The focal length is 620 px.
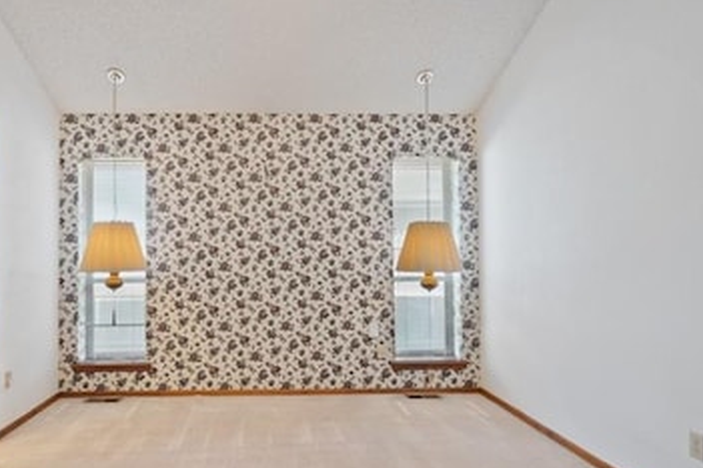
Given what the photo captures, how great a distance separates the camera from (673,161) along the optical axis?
3.10 meters

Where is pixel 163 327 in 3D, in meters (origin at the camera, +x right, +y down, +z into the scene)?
(-1.62, 0.80, 5.12)

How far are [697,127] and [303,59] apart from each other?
2.69 m

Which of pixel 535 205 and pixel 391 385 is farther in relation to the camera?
pixel 391 385

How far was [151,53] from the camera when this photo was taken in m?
4.41

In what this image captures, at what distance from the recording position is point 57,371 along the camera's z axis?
4.94m

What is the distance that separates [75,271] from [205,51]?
217 centimetres

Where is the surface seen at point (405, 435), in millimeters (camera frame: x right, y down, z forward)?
(343, 1344, 4183)

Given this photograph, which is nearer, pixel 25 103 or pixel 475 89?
pixel 25 103

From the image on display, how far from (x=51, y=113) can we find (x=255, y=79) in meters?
1.74

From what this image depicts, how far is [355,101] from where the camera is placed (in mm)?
5275

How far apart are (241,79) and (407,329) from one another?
102 inches

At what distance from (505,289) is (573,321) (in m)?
1.07

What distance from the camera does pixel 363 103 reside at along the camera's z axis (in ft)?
17.4

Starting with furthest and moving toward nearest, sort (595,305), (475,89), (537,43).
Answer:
(475,89)
(537,43)
(595,305)

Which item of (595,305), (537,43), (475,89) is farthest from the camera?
(475,89)

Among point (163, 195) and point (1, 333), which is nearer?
point (1, 333)

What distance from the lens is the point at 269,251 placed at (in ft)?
17.4

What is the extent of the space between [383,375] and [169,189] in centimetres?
246

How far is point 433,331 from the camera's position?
5.66m

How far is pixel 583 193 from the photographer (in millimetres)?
3885

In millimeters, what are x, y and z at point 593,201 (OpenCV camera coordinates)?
(1366, -187, 3776)

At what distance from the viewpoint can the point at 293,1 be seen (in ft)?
13.5
